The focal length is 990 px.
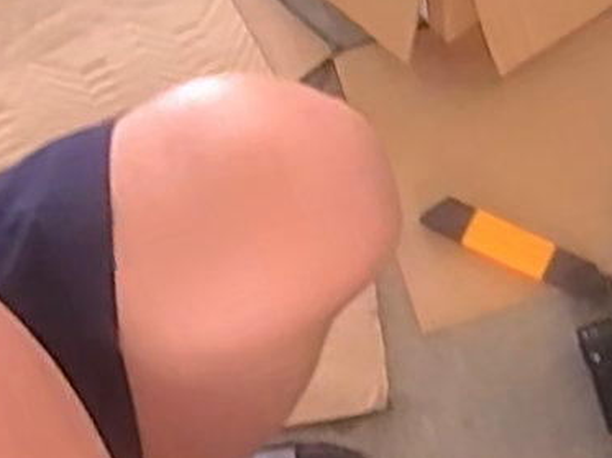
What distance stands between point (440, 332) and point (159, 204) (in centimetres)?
43.3

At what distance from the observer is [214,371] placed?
37.1 cm

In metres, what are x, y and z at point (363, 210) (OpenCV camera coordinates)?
(0.022, -0.007, 0.371)

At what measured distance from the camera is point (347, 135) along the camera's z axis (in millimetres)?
370

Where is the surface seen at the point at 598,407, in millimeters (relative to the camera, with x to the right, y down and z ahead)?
(210, 129, 703)

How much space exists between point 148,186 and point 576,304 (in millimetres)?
461

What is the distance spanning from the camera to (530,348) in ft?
2.390

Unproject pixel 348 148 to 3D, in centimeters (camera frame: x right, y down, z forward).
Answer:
(1.6, -3.0, 36.9)

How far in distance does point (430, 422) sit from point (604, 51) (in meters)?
0.340

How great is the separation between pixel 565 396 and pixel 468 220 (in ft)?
0.496

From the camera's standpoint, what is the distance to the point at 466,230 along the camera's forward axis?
2.494 ft

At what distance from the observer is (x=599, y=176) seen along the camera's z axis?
765 millimetres

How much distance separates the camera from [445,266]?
0.762m

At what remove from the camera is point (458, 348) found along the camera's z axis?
2.442 ft

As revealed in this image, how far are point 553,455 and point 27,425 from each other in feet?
1.564

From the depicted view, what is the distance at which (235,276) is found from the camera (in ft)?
1.171

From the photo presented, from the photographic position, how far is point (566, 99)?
79.1cm
